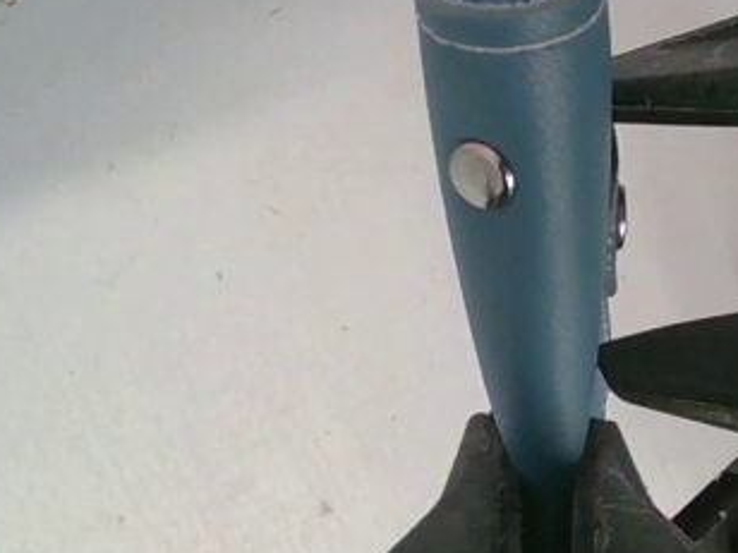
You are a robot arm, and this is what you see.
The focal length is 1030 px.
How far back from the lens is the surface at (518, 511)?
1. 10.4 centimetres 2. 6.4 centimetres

1

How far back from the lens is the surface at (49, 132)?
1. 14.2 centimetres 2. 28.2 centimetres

2

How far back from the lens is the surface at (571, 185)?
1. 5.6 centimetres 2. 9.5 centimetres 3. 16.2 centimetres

2

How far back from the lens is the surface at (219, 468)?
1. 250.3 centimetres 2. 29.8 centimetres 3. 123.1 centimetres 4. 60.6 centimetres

2

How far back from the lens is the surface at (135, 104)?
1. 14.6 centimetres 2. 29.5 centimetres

2

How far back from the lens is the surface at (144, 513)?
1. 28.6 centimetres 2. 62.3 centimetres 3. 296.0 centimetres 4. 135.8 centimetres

1

